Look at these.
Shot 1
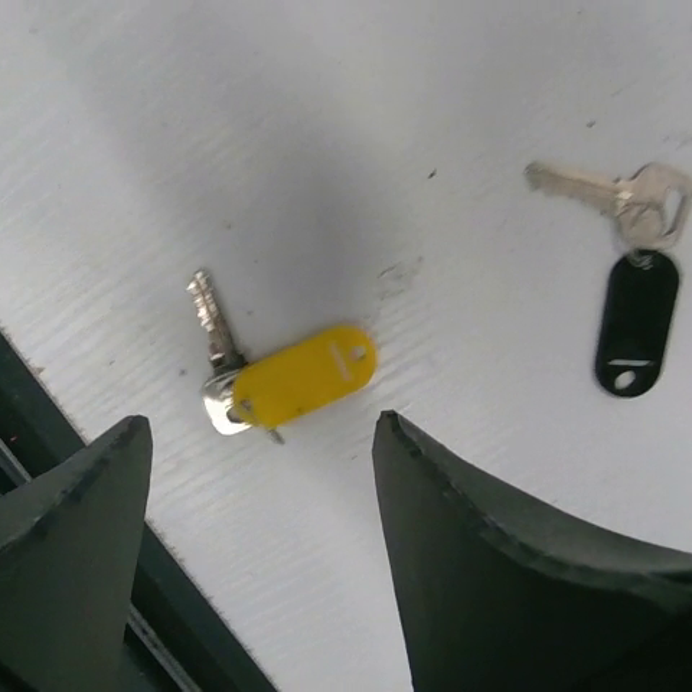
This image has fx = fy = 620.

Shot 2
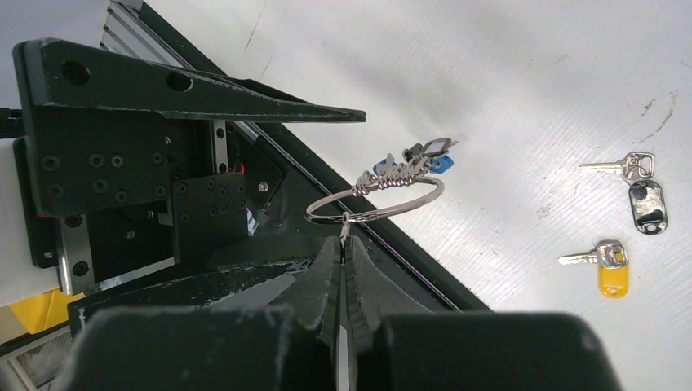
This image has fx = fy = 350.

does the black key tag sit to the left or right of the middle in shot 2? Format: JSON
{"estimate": "right"}

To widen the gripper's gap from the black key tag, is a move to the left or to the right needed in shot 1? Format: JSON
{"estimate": "left"}

